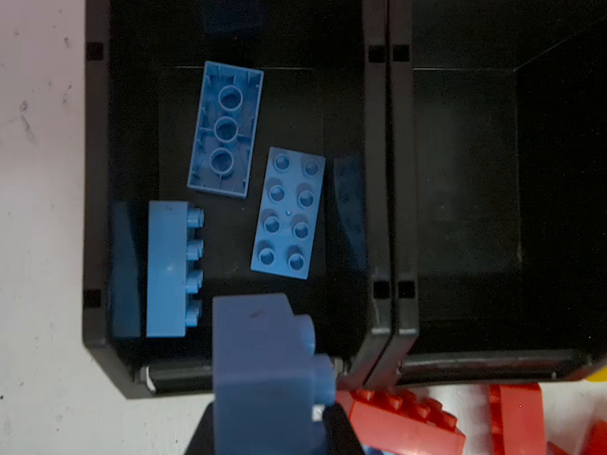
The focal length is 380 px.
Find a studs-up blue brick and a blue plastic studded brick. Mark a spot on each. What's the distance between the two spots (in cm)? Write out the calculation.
Studs-up blue brick: pixel (288, 199), depth: about 21.1 cm
Blue plastic studded brick: pixel (220, 164), depth: about 21.0 cm
Difference across the image: about 4.2 cm
Depth difference = 21.1 - 21.0 = 0.1 cm
Total distance = sqrt(difference across the image^2 + depth difference^2) = sqrt(4.2^2 + 0.1^2) = 4.2 cm
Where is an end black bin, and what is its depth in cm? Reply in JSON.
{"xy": [296, 21], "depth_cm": 18.0}
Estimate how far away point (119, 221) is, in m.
0.159
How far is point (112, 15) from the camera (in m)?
0.153
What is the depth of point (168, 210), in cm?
19.4
